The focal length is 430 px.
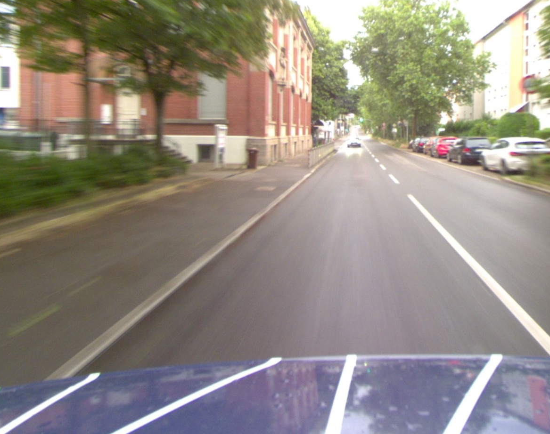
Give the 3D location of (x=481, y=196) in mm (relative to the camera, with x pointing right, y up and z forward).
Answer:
(5423, 482, 10521)

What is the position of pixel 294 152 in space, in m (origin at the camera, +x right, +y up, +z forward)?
(1.46, 4.40, 29.06)

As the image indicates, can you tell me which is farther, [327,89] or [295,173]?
[327,89]

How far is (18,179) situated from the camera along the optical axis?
773 centimetres

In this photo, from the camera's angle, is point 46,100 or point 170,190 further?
point 46,100

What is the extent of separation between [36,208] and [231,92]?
545 inches

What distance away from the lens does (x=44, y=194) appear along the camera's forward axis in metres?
9.14

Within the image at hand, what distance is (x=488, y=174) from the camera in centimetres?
1579

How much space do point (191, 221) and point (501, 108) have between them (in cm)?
4841

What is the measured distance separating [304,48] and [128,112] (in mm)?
18265

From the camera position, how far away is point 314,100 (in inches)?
1663

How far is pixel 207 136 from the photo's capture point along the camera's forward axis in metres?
21.5

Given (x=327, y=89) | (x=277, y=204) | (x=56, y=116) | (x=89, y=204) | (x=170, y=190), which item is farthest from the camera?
(x=327, y=89)

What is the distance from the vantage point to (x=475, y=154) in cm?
1993

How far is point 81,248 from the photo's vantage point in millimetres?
7089

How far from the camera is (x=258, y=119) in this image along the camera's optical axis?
20697mm

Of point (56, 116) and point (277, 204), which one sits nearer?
point (277, 204)

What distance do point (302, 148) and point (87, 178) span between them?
25.9 m

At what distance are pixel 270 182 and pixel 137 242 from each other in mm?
8586

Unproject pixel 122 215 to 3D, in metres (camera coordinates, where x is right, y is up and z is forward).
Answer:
(-3.02, 0.11, 9.69)

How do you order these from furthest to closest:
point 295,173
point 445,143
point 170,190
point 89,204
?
point 445,143 → point 295,173 → point 170,190 → point 89,204

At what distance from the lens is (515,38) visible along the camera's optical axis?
120 feet

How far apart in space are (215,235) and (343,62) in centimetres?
3765
